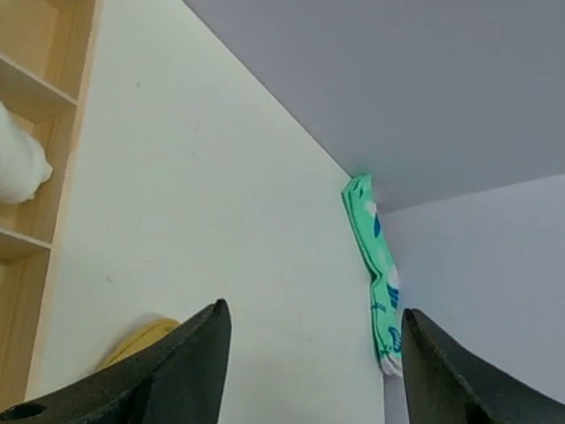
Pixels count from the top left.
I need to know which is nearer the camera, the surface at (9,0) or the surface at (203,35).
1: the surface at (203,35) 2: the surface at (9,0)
2
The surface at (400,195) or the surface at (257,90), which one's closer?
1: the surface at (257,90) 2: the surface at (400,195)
1
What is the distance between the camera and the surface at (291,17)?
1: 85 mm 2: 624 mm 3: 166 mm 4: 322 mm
2
